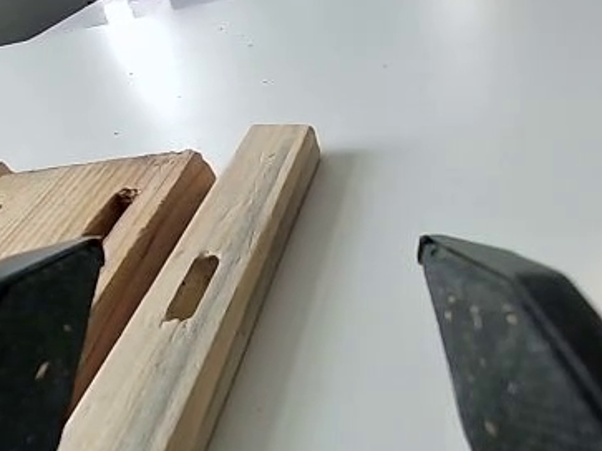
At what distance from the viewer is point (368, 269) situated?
0.184m

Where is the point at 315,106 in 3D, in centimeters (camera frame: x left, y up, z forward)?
(-0.8, 7.0, 29.6)

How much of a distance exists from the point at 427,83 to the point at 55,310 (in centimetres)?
24.4

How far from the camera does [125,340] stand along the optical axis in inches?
6.23

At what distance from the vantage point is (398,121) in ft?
0.844

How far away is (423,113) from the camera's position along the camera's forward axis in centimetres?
25.6

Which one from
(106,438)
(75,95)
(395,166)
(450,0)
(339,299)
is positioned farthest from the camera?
(75,95)

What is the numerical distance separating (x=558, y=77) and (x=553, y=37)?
0.154 feet

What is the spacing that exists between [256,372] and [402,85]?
0.191m

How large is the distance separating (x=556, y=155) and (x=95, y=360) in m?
0.188

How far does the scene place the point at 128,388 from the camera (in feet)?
0.472

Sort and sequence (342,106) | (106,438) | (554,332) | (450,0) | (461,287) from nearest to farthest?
(554,332) < (461,287) < (106,438) < (342,106) < (450,0)

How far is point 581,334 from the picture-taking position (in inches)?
2.47

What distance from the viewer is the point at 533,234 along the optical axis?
17.7 cm

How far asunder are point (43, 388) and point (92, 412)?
0.071 meters

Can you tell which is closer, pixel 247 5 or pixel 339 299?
pixel 339 299

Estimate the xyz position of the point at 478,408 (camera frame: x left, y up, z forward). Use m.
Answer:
(-0.028, -0.029, 0.082)

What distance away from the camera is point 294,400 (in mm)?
151

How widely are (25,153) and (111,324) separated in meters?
0.258

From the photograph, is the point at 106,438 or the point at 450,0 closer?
the point at 106,438

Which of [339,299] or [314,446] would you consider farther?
[339,299]

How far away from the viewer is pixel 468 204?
0.196 meters

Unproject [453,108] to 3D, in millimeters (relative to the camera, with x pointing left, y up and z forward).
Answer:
(-75, 58, 252)
